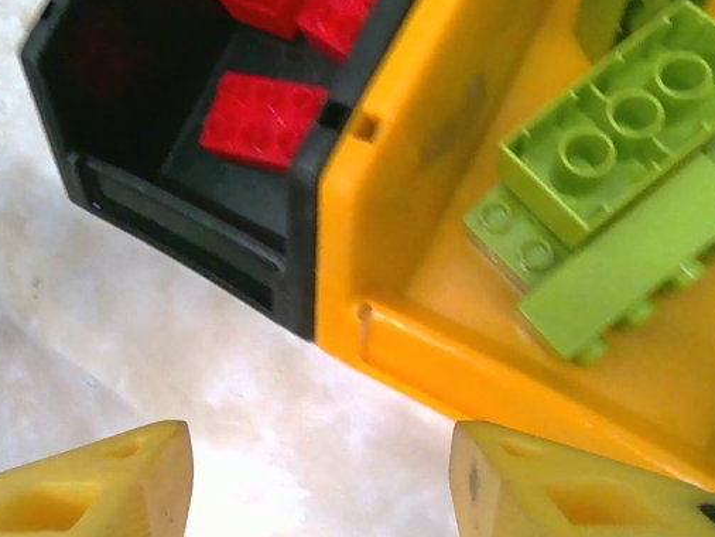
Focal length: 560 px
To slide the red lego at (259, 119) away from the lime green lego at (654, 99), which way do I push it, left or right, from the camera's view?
left
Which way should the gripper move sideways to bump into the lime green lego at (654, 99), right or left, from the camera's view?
right
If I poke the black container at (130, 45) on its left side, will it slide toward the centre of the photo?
yes
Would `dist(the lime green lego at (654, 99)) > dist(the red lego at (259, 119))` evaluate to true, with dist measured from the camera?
no
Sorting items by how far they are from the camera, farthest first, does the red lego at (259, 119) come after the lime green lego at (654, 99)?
no
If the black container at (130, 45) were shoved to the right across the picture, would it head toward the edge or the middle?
the middle
